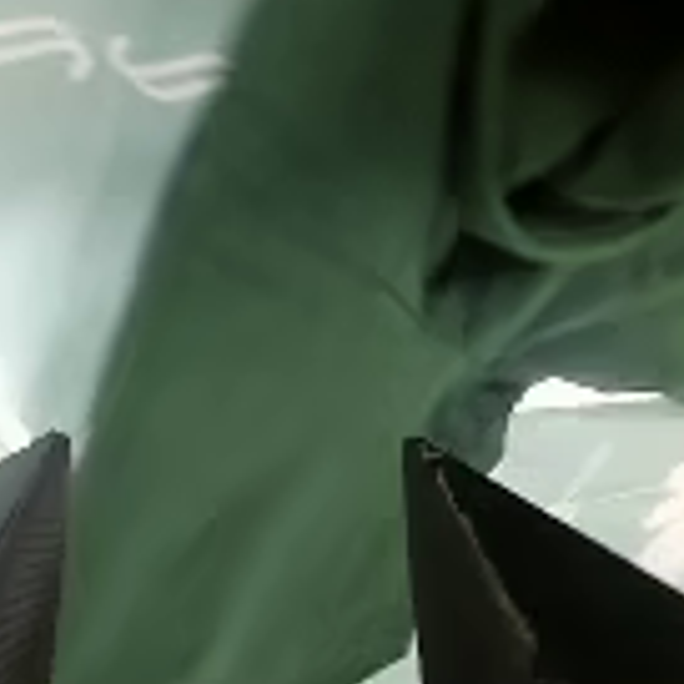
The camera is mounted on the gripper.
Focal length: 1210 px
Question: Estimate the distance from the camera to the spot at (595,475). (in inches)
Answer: 16.4

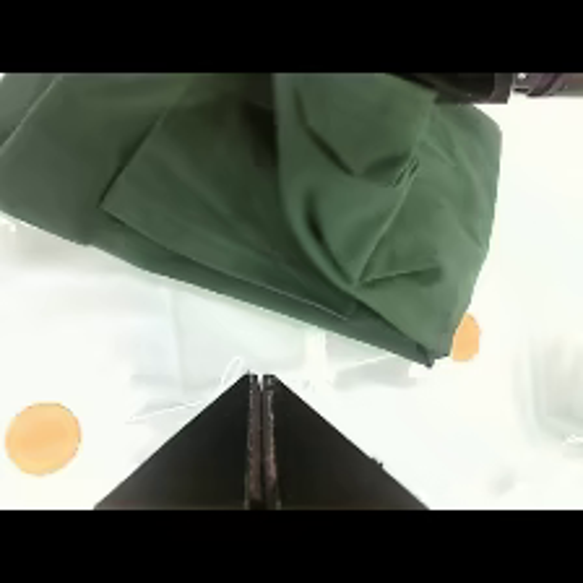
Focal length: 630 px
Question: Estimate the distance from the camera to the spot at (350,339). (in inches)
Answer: 16.7

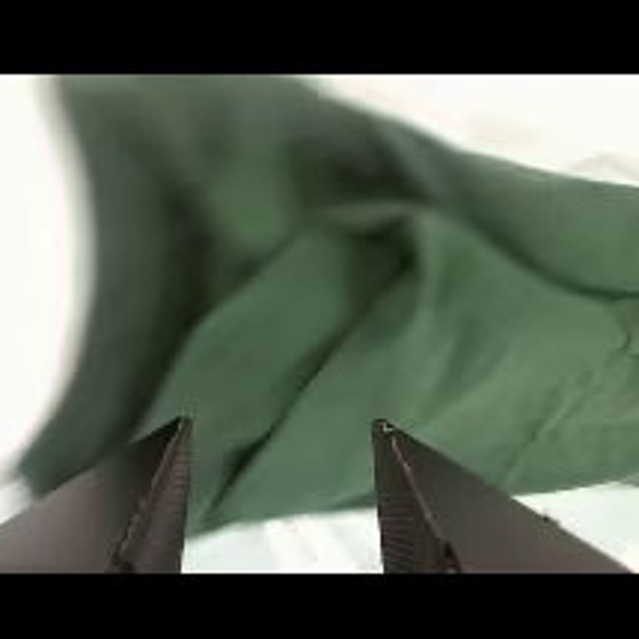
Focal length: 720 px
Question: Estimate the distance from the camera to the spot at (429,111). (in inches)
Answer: 11.0

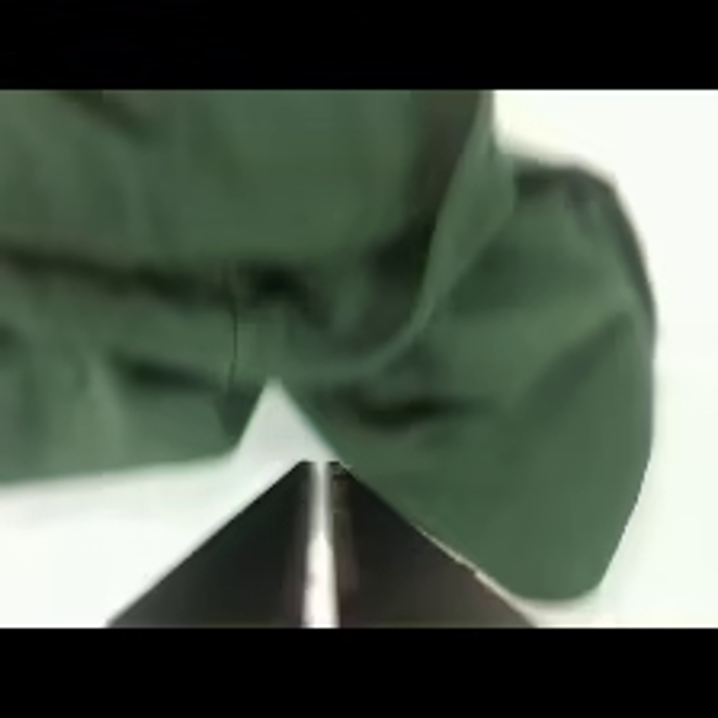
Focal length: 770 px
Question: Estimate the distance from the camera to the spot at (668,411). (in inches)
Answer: 13.2

